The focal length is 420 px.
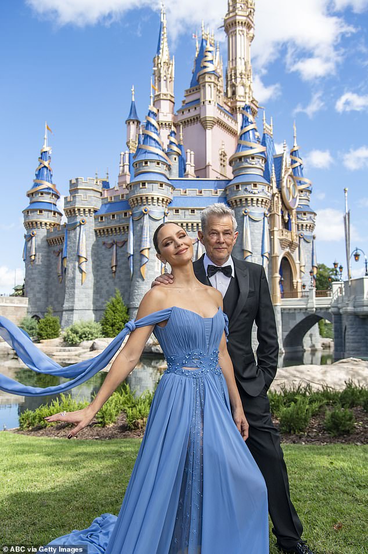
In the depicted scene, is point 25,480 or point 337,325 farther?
point 337,325

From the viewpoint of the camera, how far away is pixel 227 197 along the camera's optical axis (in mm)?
28547

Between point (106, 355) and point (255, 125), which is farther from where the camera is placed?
point (255, 125)

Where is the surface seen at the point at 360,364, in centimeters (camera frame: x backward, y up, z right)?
(-918, -191, 387)

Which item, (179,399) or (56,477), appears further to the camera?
(56,477)

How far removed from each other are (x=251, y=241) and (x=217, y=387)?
84.6 ft

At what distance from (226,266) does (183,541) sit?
1678mm

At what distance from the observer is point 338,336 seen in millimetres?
22234

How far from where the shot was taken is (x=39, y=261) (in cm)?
3441

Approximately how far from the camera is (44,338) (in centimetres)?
2794

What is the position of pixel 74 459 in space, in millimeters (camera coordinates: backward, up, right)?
(-4738, -2059, -1243)

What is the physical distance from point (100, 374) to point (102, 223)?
16.6 meters

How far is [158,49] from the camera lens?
38.3m

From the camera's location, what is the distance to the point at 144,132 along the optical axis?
2817 centimetres

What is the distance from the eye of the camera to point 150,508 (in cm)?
198

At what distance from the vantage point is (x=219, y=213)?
2.85 m

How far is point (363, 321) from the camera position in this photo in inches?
723

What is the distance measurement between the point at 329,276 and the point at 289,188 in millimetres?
17221

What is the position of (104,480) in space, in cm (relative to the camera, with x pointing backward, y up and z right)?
(-397, -193, -76)

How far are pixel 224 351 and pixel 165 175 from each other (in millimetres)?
26939

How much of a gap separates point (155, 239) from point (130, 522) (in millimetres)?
1498

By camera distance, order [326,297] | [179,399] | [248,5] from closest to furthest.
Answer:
[179,399] → [326,297] → [248,5]

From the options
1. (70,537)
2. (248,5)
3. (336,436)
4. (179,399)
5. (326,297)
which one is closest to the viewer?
(179,399)
